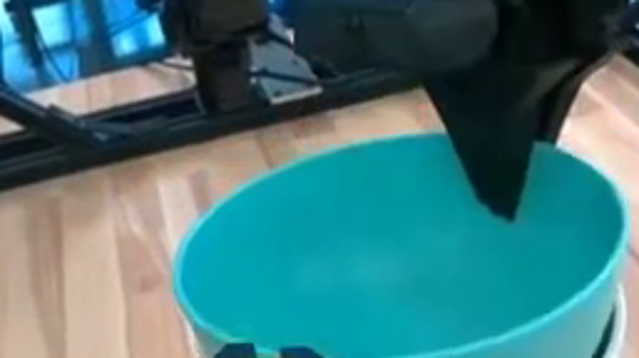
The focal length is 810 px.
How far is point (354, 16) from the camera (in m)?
0.244
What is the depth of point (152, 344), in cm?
57.0
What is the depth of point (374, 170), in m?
0.340
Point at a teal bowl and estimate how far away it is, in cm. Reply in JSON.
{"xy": [349, 259], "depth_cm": 35.0}
